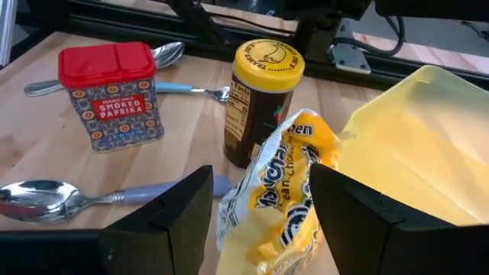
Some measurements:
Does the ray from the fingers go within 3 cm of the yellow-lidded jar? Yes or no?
Yes
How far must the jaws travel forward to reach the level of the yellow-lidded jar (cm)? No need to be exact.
7
